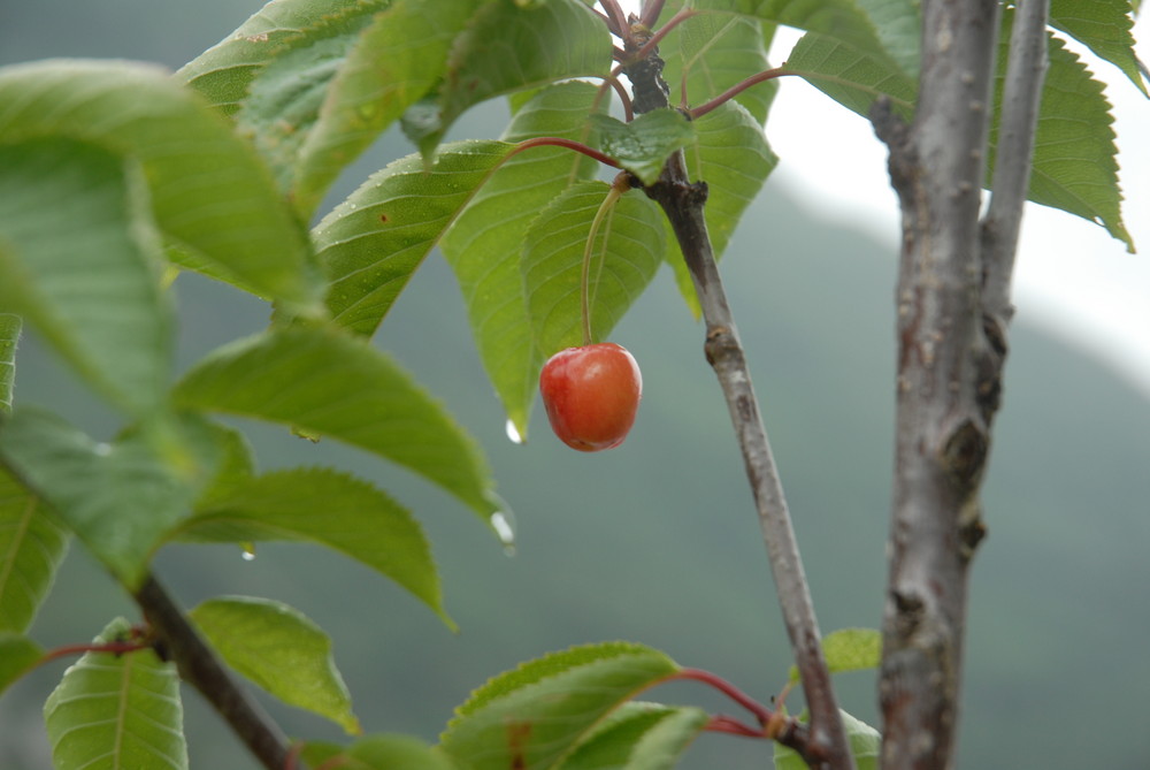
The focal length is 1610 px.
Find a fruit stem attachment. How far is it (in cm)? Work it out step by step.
Pixel: (589, 245)
Opposite edges: (584, 344), (616, 174)
Apparent size = √((616 - 584)² + (344 - 174)²) = 173 px
Actual size ≈ 3.3 cm
Depth = focal length · actual size / apparent size = 1610 · 3.3 / 173 = 30.7 cm
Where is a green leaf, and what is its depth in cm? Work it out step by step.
Pixel: (506, 230)
Opposite edges: (513, 424), (547, 89)
Apparent size = √((547 - 513)² + (424 - 89)²) = 337 px
Actual size ≈ 7.3 cm
Depth = focal length · actual size / apparent size = 1610 · 7.3 / 337 = 34.9 cm
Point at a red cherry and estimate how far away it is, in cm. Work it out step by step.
Pixel: (591, 395)
Opposite edges: (585, 451), (598, 343)
Apparent size = √((598 - 585)² + (451 - 343)²) = 109 px
Actual size ≈ 2.3 cm
Depth = focal length · actual size / apparent size = 1610 · 2.3 / 109 = 34.0 cm
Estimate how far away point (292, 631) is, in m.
0.272
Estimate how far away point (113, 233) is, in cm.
20.3
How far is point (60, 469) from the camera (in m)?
0.219
